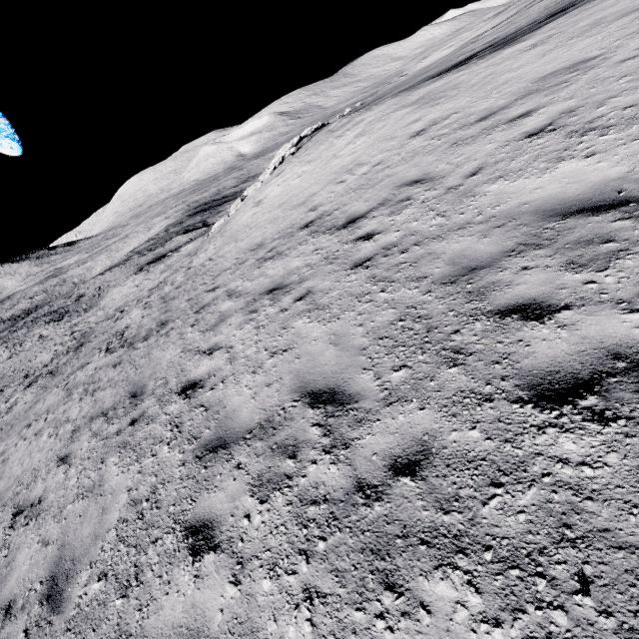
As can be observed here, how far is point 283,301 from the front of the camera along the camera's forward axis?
6.69m

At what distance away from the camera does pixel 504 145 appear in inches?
250

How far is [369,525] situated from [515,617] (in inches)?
40.1

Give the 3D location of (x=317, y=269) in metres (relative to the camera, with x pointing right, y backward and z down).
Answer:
(-0.05, -7.02, -1.11)

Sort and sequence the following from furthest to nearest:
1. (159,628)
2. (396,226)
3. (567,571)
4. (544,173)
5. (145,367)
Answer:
(145,367), (396,226), (544,173), (159,628), (567,571)

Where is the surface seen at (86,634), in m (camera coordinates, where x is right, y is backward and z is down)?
(-2.32, -3.18, 3.14)

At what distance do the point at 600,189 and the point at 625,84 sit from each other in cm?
324

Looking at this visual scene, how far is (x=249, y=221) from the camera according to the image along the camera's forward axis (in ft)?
48.5

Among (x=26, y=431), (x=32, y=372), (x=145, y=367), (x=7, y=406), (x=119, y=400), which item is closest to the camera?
(x=119, y=400)

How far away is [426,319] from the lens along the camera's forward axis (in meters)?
3.97

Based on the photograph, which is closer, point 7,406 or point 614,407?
point 614,407

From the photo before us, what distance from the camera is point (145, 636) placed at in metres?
2.83

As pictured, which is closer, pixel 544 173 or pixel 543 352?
pixel 543 352

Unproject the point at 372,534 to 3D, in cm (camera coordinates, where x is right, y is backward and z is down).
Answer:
(41, -246, 165)

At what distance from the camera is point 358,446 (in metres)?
3.11

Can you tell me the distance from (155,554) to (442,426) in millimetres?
3365

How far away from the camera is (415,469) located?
265cm

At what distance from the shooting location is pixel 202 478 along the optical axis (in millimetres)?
4000

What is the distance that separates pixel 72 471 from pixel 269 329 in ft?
15.9

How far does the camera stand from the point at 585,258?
344cm

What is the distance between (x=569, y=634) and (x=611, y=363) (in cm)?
184

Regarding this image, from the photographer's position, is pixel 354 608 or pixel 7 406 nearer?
pixel 354 608

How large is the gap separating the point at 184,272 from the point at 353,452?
16.3 m
